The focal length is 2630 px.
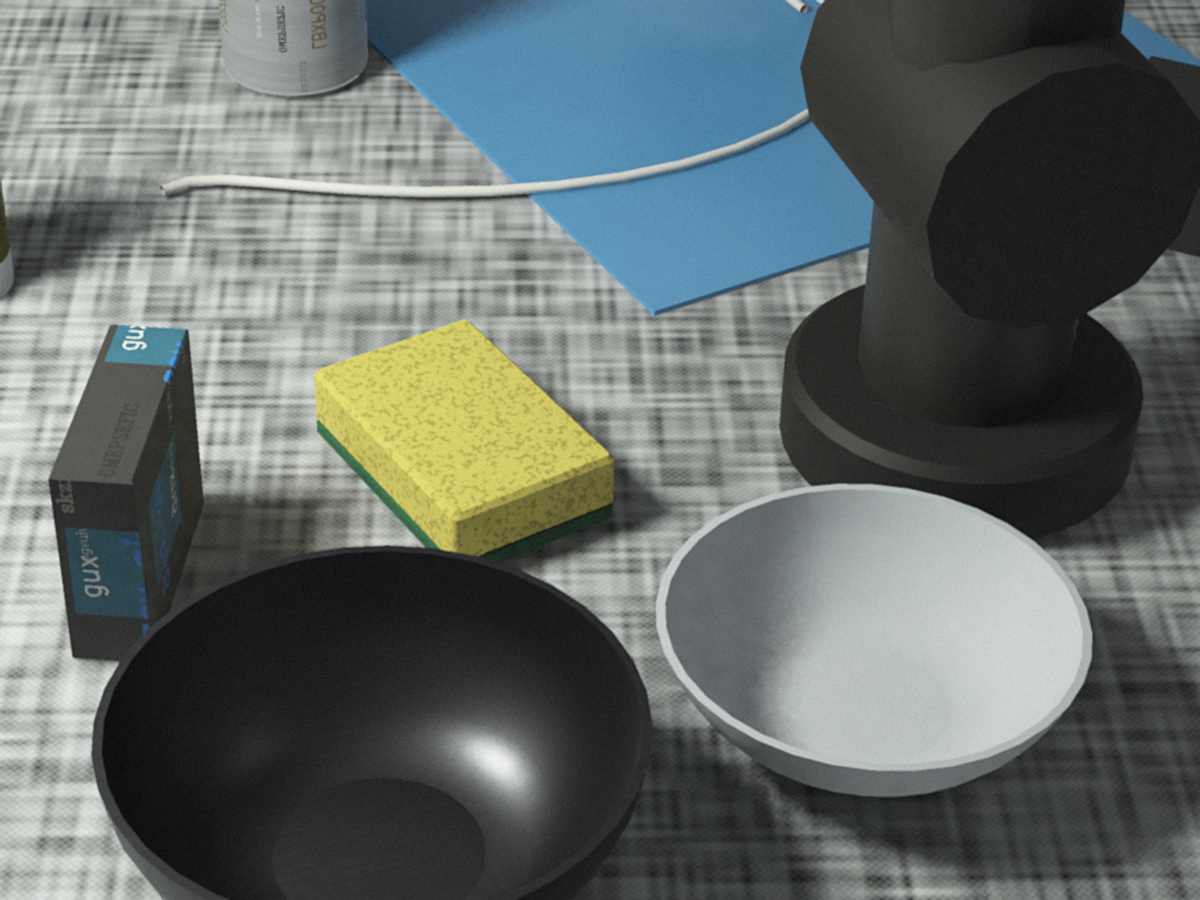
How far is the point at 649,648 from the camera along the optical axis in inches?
35.40

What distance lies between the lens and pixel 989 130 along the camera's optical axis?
84.3 cm

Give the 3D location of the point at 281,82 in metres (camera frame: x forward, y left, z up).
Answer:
(1.182, 0.143, 0.165)

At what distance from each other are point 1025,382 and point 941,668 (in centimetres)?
11.6

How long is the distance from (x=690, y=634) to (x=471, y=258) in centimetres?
27.5

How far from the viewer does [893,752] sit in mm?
855

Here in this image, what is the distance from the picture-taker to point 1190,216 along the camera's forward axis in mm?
1092

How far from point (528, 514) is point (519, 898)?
0.225 m

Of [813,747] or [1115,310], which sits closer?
[813,747]

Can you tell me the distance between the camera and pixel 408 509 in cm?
94.0

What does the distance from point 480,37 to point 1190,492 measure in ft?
1.421

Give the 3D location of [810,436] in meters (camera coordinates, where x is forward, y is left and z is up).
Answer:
(0.956, -0.076, 0.005)

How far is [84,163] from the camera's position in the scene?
3.750ft

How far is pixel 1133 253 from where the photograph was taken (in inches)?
35.24

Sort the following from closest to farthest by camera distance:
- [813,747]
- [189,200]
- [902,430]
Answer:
[813,747] < [902,430] < [189,200]

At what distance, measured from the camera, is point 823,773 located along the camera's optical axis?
0.803m

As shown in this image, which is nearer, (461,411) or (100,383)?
(100,383)

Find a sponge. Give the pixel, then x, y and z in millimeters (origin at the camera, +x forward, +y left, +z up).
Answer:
(464, 444), at (941, 48, 2)
